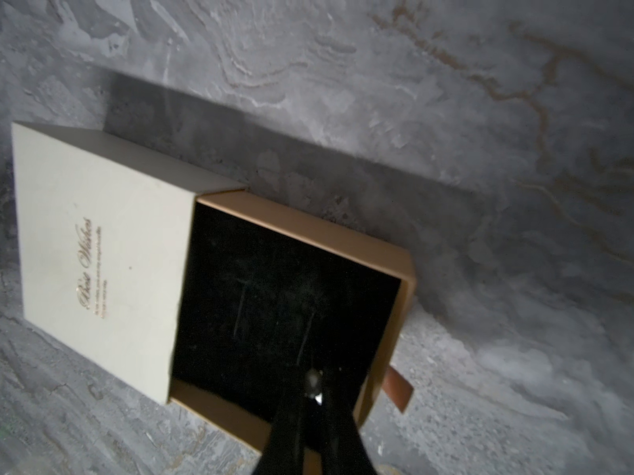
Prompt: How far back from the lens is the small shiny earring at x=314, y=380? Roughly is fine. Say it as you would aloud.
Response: Nine centimetres

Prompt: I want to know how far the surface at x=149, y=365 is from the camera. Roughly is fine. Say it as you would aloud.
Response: Eleven centimetres

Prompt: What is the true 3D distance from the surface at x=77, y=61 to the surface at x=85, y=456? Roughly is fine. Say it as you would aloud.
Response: Twenty-six centimetres

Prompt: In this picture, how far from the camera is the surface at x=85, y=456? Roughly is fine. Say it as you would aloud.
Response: Twenty-one centimetres

